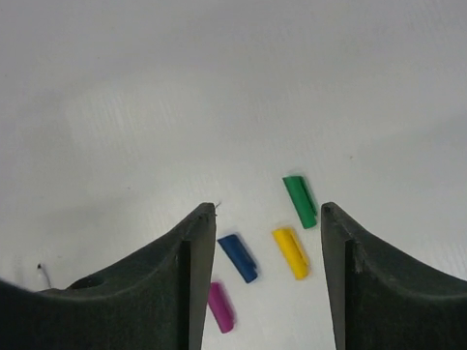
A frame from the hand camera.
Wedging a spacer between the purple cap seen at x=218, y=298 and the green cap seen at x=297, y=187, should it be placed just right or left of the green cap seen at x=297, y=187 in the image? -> left
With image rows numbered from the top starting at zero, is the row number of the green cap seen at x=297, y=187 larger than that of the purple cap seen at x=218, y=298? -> no
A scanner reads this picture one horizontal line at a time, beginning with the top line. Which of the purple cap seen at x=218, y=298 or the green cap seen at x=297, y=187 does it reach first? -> the green cap
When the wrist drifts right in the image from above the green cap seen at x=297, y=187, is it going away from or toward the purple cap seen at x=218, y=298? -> away from
